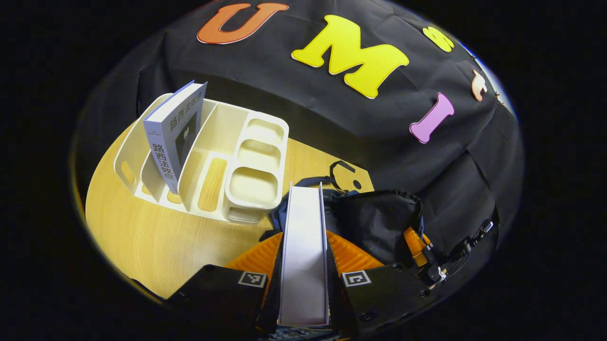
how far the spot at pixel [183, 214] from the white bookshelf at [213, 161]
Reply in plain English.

The actual distance between the spot at pixel [183, 214] and the white bookshelf at [213, 161] is close to 0.199m.

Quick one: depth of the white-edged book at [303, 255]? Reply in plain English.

The white-edged book at [303, 255] is at a depth of 0.096m.

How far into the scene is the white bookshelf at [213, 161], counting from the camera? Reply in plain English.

The z-distance from the camera to the white bookshelf at [213, 161] is 0.389m.

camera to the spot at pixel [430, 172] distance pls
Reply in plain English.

Seen from the camera, the spot at pixel [430, 172] lies at a depth of 0.574m.

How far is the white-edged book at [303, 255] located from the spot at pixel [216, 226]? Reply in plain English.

The segment joining the white-edged book at [303, 255] and the spot at pixel [216, 226] has a length of 0.285m.

